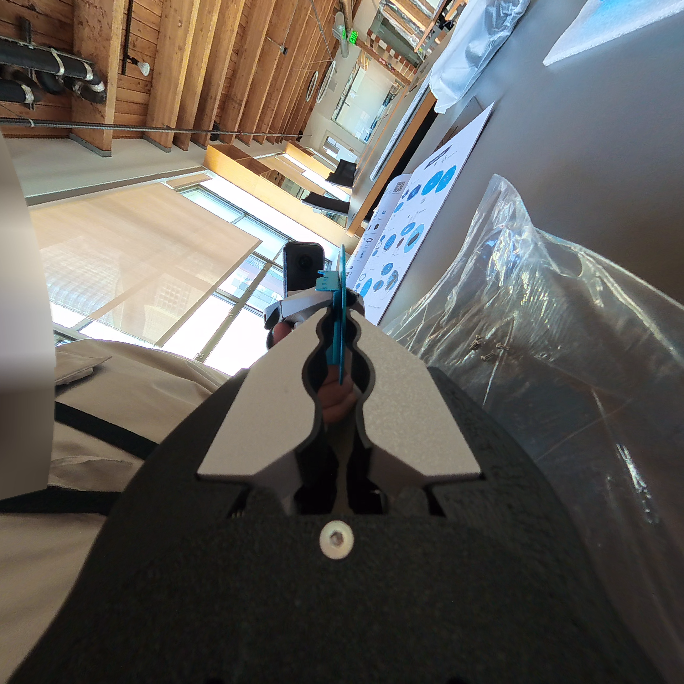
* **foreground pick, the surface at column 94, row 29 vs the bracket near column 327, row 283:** the bracket near column 327, row 283
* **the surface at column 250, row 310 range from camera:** 3.06 metres
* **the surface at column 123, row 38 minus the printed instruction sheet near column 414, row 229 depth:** 2.56 metres
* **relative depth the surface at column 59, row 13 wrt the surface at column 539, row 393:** 2.25 metres
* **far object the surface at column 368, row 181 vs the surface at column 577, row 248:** the surface at column 368, row 181
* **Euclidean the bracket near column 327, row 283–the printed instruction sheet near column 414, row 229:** 0.28 metres
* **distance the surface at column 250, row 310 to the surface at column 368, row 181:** 2.16 metres
